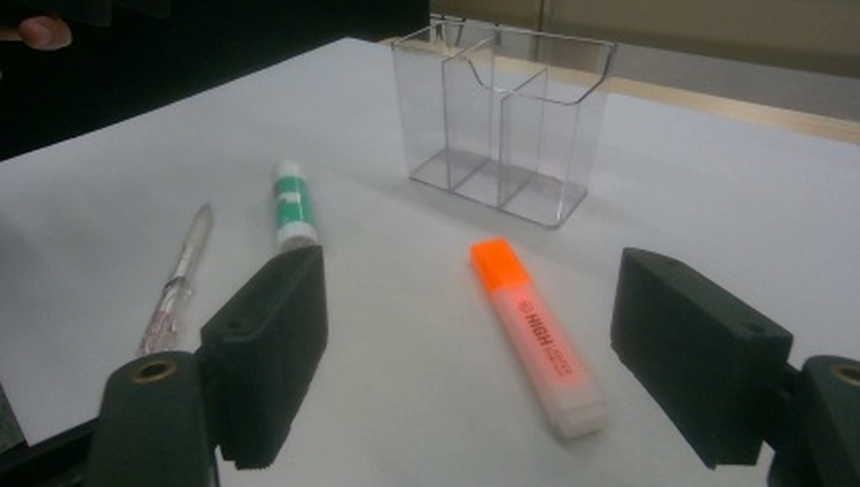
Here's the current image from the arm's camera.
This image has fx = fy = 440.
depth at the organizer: 25.4 centimeters
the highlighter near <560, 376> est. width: 2.4 centimeters
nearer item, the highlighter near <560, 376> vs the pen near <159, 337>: The highlighter
